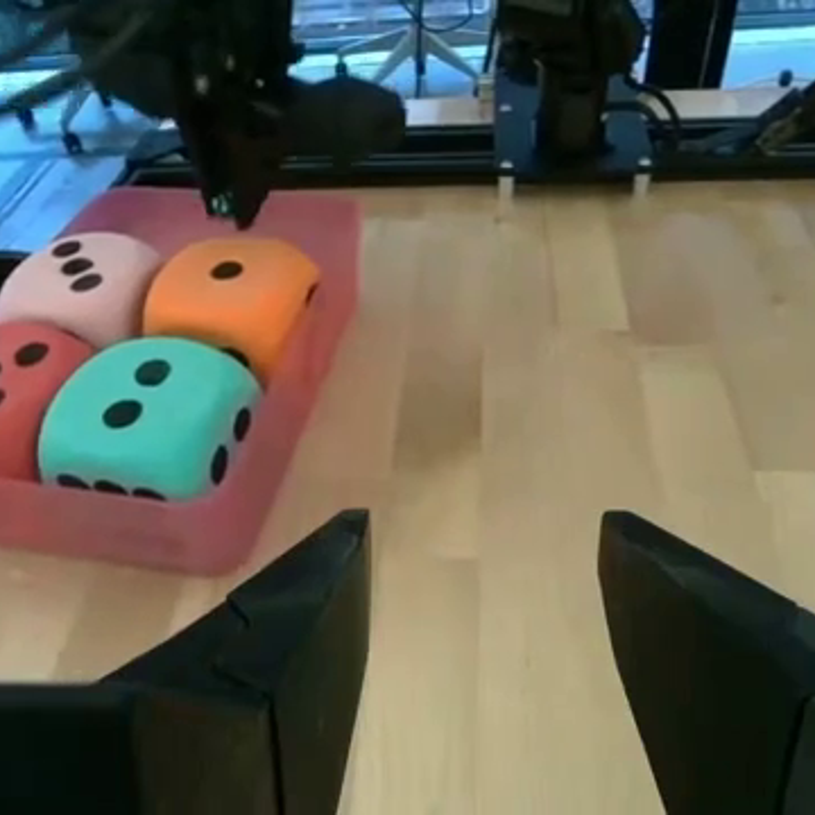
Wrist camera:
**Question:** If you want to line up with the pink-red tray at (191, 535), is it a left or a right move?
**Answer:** left

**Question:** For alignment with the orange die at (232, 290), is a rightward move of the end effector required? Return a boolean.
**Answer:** False

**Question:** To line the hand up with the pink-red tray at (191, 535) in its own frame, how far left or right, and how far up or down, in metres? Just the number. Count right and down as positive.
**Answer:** -0.105, 0.100

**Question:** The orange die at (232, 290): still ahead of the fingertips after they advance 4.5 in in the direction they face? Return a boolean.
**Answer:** True

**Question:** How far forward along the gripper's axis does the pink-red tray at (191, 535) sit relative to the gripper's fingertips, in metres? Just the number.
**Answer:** 0.178

